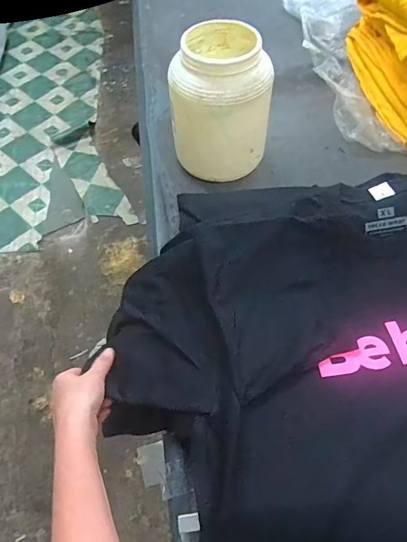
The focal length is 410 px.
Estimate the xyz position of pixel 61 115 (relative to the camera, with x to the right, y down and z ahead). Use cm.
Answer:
(-69.9, -76.6, 200.9)

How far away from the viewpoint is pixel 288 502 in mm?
419

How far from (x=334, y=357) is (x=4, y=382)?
1199mm

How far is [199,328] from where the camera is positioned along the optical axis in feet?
1.666

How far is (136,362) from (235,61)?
1.447 ft

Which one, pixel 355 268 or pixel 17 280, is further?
pixel 17 280

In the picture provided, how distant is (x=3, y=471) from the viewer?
1196 mm

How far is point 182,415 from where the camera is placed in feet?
1.529

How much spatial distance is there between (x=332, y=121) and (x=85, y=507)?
763 mm

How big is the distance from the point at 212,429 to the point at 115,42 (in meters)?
2.437

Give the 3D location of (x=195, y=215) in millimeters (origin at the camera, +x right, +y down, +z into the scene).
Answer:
(-11, -81, 593)

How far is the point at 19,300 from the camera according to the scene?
4.900ft

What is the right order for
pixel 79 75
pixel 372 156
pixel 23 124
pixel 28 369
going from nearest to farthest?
pixel 372 156
pixel 28 369
pixel 23 124
pixel 79 75

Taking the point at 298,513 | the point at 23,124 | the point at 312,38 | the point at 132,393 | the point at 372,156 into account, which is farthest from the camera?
the point at 23,124

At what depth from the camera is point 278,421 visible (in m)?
0.448

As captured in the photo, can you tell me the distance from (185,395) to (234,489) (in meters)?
0.110

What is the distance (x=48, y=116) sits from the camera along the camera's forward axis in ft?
6.584

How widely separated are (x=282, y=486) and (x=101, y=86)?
2143 mm

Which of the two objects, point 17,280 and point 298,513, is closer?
point 298,513

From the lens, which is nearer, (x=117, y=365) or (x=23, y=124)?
(x=117, y=365)

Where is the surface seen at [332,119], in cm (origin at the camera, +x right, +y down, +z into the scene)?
(25.6, -30.0, 80.6)

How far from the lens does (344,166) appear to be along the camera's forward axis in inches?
29.32

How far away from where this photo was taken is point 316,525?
0.412 m
